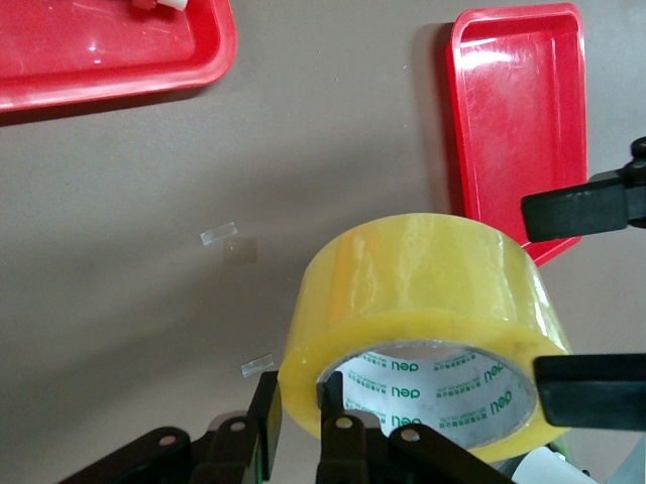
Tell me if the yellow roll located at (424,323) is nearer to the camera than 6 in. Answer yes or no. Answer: Yes.
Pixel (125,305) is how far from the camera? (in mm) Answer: 300 mm.
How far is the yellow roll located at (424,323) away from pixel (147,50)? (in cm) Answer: 28 cm.
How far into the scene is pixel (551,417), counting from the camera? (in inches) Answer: 5 in.
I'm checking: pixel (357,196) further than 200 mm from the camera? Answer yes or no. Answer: Yes.
